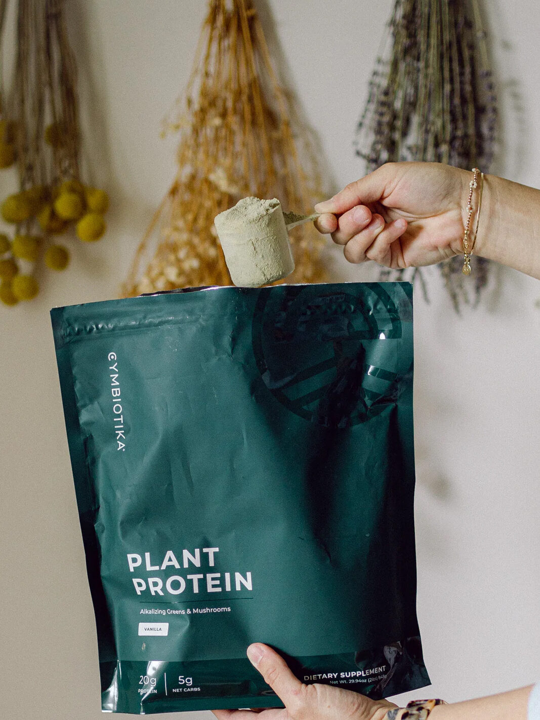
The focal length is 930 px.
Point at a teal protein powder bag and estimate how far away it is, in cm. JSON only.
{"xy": [244, 487], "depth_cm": 59.7}
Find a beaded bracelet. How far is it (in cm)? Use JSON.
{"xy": [469, 216], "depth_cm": 69.7}
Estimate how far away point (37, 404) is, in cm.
89.2
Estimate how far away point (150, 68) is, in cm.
87.0
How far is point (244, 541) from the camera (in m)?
0.600
